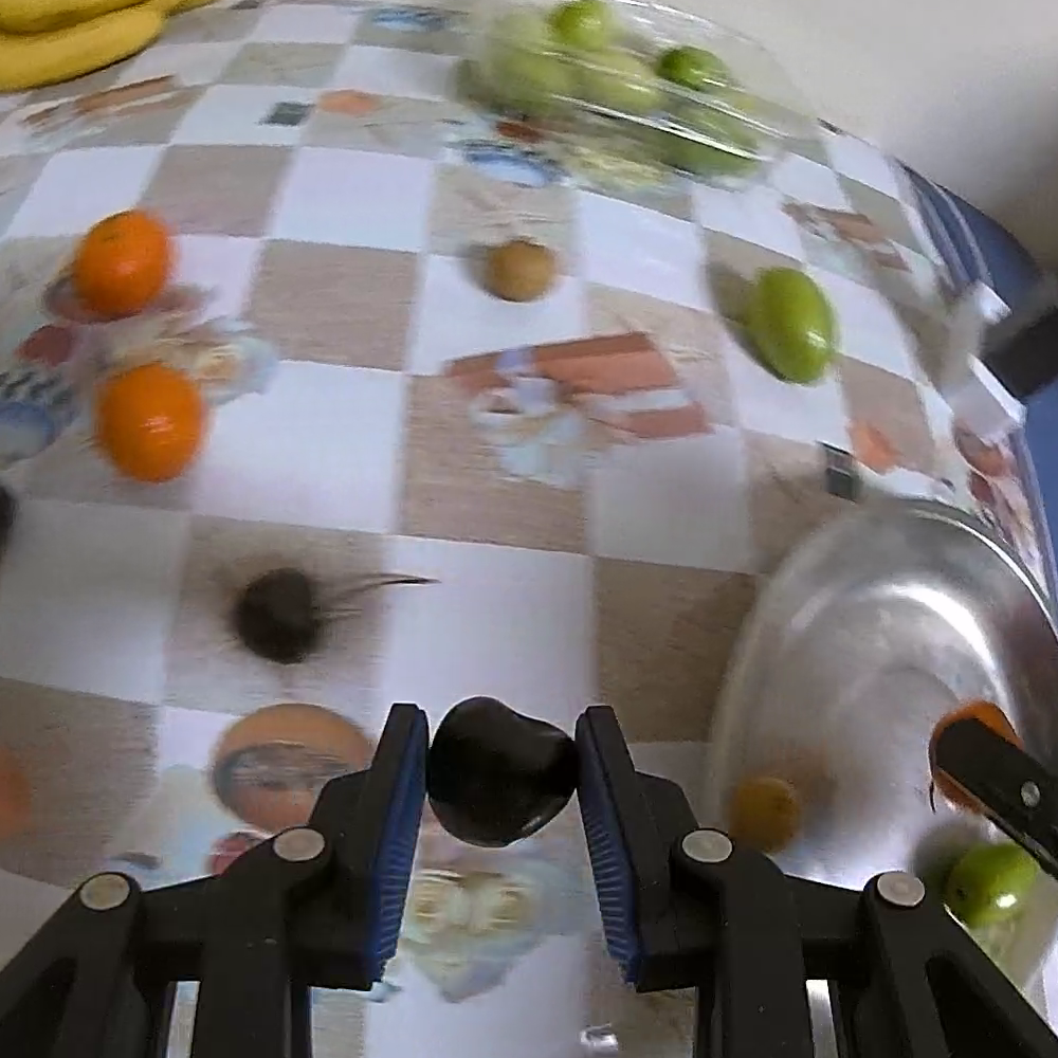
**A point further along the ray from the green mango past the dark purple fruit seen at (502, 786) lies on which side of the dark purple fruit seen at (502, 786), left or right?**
left

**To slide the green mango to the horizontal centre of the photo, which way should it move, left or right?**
left

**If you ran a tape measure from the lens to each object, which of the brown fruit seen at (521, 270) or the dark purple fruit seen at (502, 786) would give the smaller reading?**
the dark purple fruit

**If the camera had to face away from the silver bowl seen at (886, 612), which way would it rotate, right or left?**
left

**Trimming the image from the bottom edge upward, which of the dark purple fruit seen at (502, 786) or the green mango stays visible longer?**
the green mango

